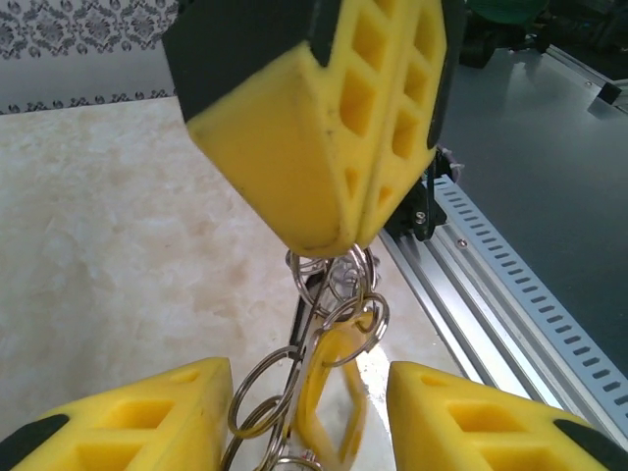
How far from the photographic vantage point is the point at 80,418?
6.3 cm

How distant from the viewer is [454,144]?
1.727ft

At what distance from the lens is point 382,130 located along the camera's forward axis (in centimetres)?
7.8

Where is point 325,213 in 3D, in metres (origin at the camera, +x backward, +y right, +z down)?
(-0.074, 0.003, -0.005)

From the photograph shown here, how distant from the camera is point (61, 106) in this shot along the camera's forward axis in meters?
0.591

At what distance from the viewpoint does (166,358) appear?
0.303 meters

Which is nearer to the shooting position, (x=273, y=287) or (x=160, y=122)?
(x=273, y=287)

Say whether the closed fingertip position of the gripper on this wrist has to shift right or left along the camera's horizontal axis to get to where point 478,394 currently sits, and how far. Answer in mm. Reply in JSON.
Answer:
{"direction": "right", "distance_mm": 31}

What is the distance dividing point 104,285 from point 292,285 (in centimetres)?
16.9

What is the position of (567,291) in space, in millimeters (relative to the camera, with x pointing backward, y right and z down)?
(-374, 255, 52)

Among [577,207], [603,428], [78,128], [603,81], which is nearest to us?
[603,428]

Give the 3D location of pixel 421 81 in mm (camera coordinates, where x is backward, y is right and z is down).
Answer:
(-88, 26, -36)

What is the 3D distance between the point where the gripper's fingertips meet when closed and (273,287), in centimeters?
26.2

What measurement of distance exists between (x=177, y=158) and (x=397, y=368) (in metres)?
0.439

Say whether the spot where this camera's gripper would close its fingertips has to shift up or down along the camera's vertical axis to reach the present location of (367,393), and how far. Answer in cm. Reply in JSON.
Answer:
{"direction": "down", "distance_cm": 8.4}

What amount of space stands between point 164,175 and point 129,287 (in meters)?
0.156

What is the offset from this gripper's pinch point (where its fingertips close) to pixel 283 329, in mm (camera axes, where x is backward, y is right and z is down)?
(-233, -21, 42)

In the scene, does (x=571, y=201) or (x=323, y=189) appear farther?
(x=571, y=201)

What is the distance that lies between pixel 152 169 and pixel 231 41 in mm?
419

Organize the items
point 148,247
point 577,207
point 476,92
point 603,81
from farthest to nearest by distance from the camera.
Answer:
point 603,81
point 476,92
point 577,207
point 148,247

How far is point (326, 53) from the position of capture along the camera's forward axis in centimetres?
6.2

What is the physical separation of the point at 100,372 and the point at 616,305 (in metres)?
0.464

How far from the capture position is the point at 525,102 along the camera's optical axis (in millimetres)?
619

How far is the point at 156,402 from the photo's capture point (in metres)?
0.071

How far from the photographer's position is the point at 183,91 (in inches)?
3.15

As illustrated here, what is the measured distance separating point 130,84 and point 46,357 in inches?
17.85

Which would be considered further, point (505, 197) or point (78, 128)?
point (78, 128)
